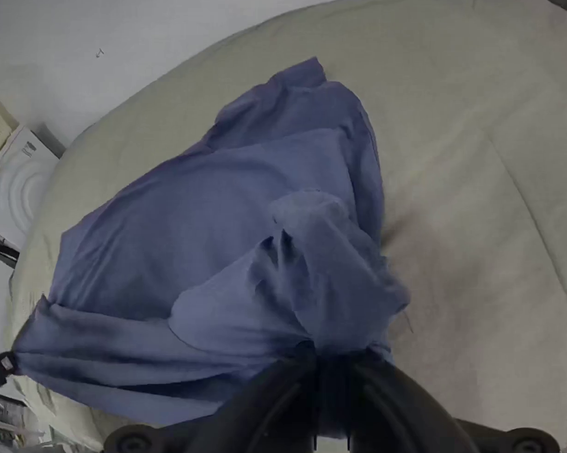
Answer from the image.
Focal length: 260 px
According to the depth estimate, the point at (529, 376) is 0.098 metres from the camera.
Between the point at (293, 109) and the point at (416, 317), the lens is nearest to the point at (416, 317).
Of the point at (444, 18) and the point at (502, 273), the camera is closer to the point at (502, 273).
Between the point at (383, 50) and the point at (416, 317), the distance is 0.393 metres.
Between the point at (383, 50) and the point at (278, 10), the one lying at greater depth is the point at (278, 10).
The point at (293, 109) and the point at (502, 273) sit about 0.279 metres from each other.
